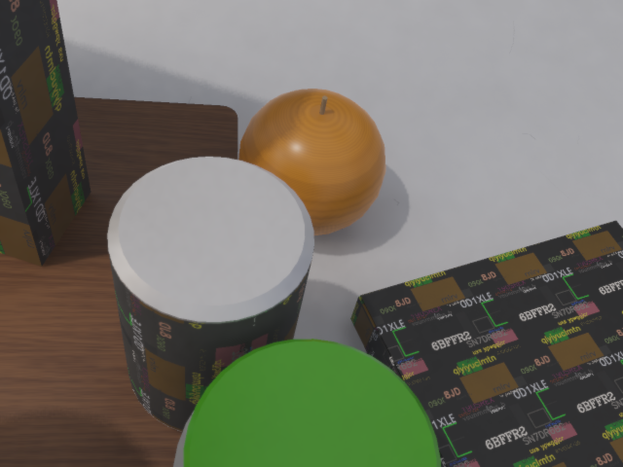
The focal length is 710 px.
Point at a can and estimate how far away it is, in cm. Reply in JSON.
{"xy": [204, 274], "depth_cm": 24.3}
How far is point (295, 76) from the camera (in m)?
0.474
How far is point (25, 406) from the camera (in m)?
0.319
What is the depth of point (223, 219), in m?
0.258
